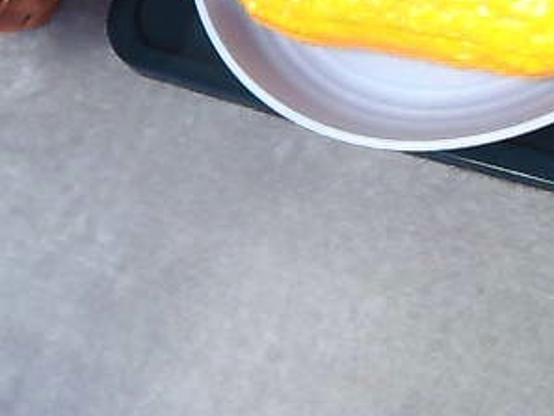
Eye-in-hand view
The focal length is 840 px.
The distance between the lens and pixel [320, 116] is 11.9 inches.
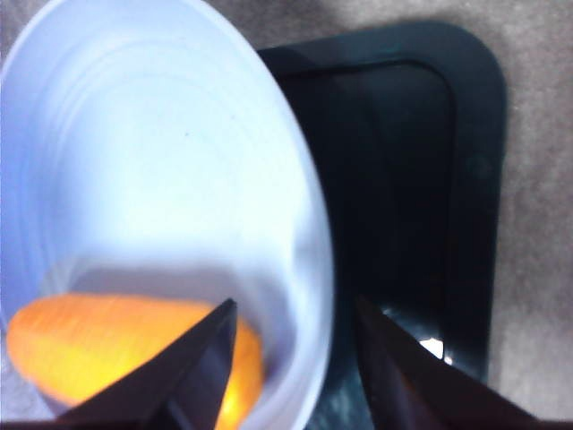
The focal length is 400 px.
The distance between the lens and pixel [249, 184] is 5.9 inches.
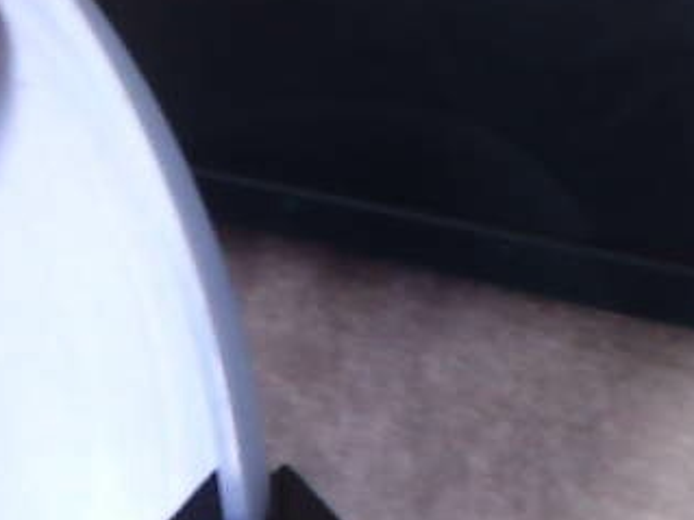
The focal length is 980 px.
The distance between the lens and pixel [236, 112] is 8.9 inches.
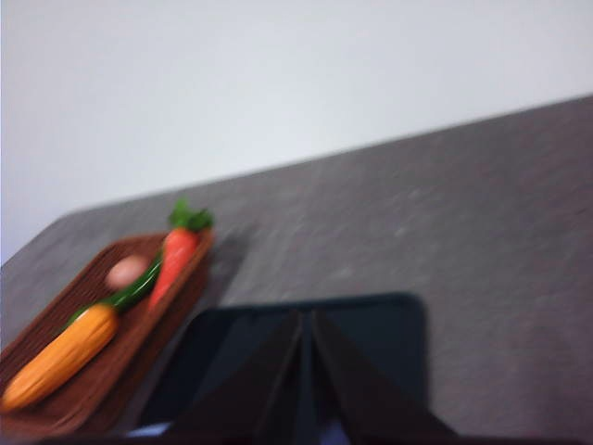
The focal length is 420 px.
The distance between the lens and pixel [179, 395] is 16.1 inches.
